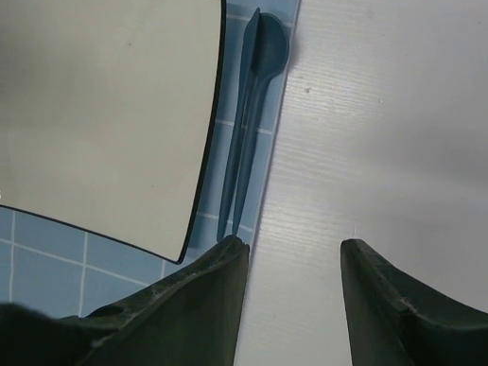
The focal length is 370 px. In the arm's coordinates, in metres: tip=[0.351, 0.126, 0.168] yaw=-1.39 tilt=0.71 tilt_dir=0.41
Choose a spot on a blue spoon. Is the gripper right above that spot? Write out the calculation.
Blue spoon: at (270, 57)
Going straight down, the gripper lands at: (332, 186)
Offset right in the image ≈ -0.048 m
Offset up in the image ≈ 0.098 m
Image right, in the arm's axes = (cos(yaw), sin(yaw)) = (cos(-1.39), sin(-1.39)) = (0.180, -0.984)
Image up, in the arm's axes = (-sin(yaw), cos(yaw)) = (0.984, 0.180)
Move = offset right × image right + offset up × image up = -0.048 × (0.180, -0.984) + 0.098 × (0.984, 0.180) = (0.088, 0.065) m
Target = tip + move = (0.351, 0.126) + (0.088, 0.065) = (0.439, 0.191) m
Length of the move = √(0.088² + 0.065²) = 0.109 m
Lined up (within 0.02 m)? 0.109 ≥ 0.02, so no
